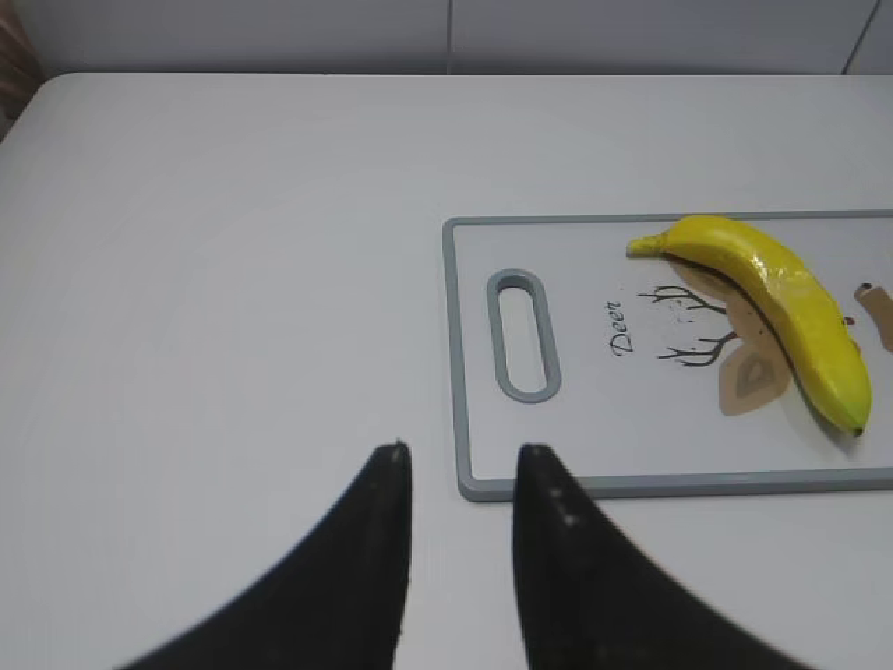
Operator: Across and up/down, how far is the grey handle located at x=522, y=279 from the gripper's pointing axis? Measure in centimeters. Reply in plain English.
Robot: In the tool frame, pointing the fingers straight at the grey handle located at x=522, y=279 calls for a shift of 4.7 cm right and 7.3 cm down.
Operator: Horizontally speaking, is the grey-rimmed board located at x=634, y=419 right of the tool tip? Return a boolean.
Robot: True
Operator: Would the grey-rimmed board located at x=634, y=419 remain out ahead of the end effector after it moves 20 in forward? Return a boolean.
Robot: False
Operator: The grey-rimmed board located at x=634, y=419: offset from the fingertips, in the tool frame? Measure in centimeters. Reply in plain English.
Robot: The fingertips will meet the grey-rimmed board located at x=634, y=419 after a gripper-frame move of 10.6 cm right, 12.9 cm down and 26.1 cm forward.
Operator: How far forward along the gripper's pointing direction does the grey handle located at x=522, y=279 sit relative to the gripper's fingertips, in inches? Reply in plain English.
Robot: Only counting the approach direction, the grey handle located at x=522, y=279 is forward of the fingertip plane by 14.2 in.
